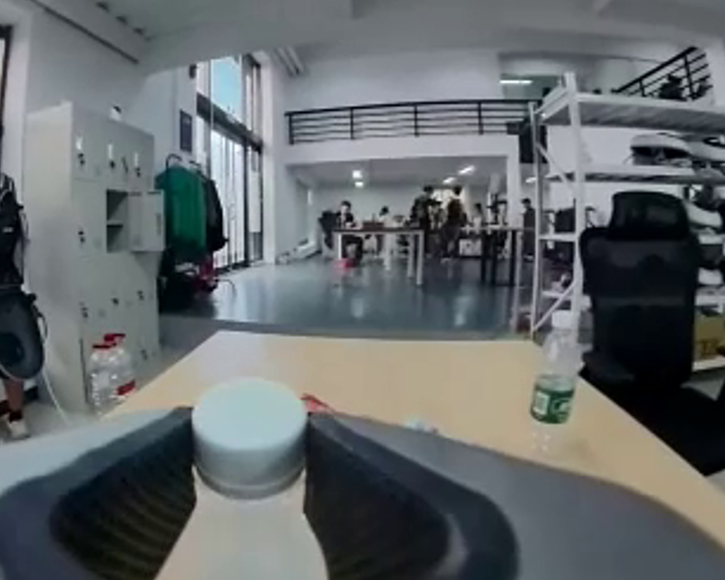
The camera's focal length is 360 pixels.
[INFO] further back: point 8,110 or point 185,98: point 185,98
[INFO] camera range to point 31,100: 4.5 feet
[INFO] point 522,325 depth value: 9.0 feet
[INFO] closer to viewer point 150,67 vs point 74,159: point 74,159
